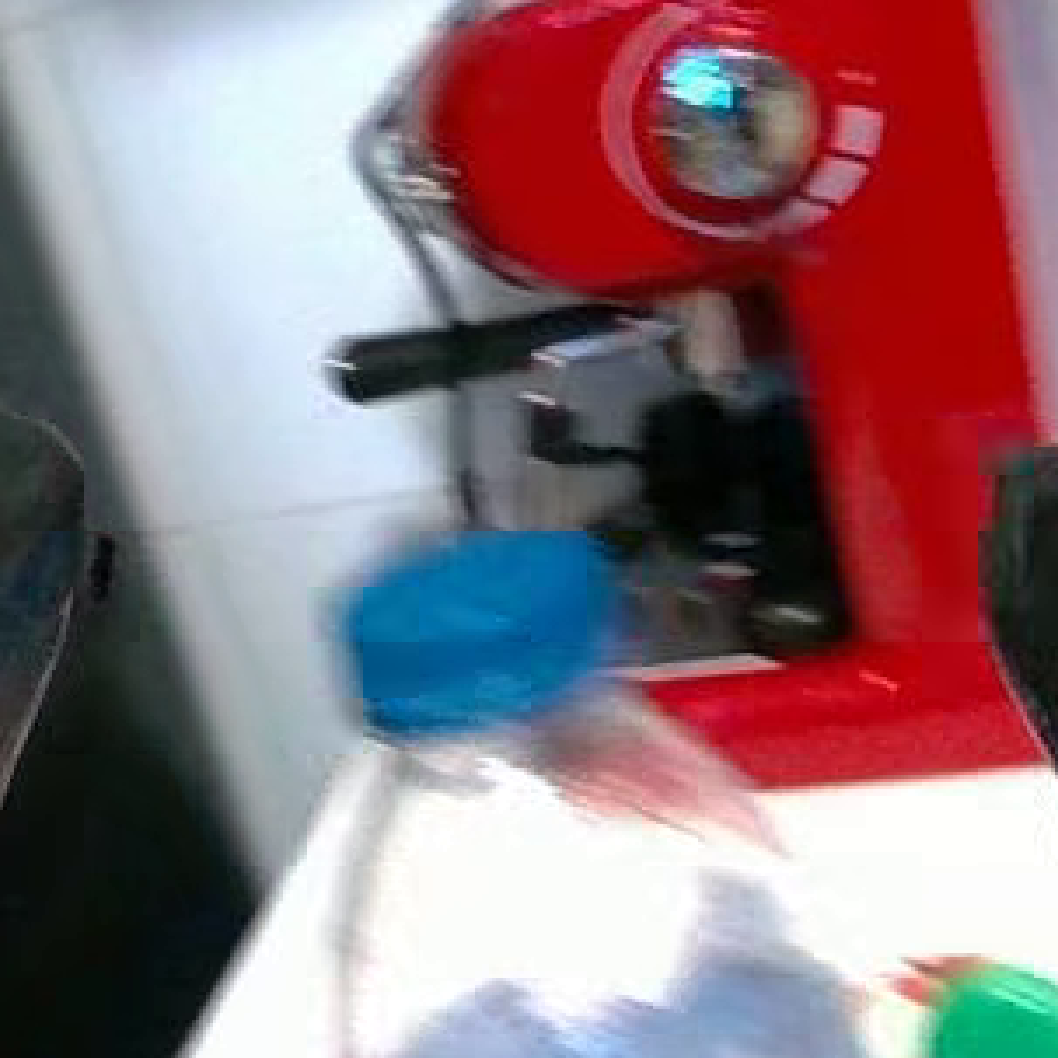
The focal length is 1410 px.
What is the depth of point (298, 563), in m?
0.738
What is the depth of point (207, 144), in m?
0.685
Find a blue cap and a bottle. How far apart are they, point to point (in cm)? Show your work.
Blue cap: pixel (483, 623), depth ≈ 13.8 cm
Bottle: pixel (501, 993), depth ≈ 13.3 cm
Offset across the image ≈ 3.5 cm
Depth offset = 13.8 - 13.3 = 0.5 cm
Total distance = √(offset across the image² + depth offset²) = √(3.5² + 0.5²) = 3.5 cm
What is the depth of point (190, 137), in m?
0.686
